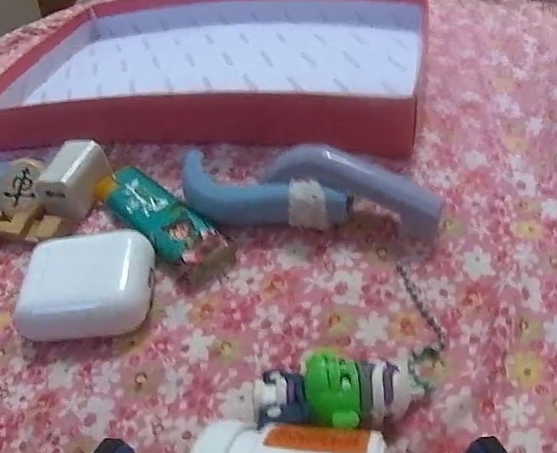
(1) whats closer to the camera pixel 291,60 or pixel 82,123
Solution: Pixel 82,123.
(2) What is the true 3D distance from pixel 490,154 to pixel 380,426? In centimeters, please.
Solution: 14.1 centimeters.
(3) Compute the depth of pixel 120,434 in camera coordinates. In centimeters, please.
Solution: 13.4 centimeters.
